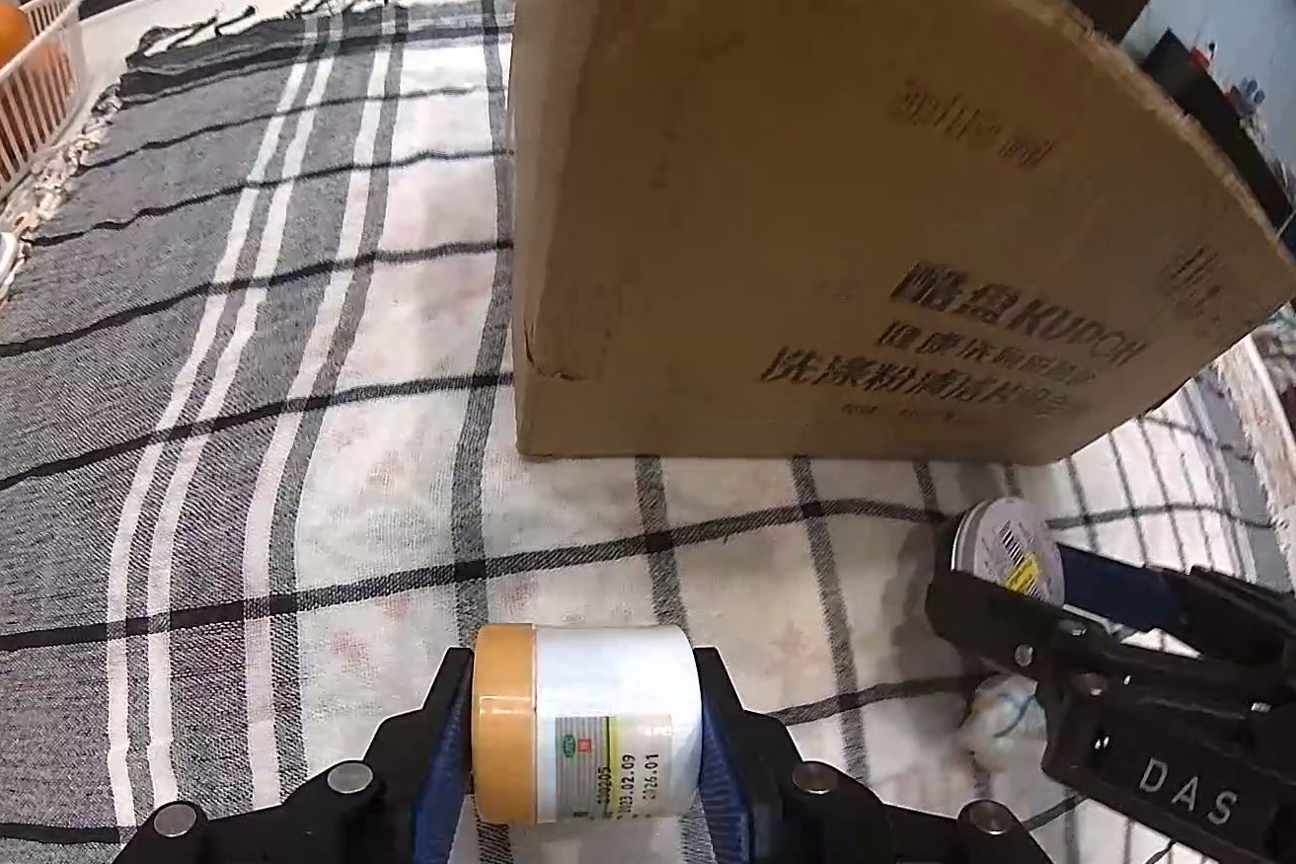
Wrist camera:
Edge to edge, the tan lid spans 0.010 metres.
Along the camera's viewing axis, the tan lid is 0.101 metres out.
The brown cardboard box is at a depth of 0.078 metres.
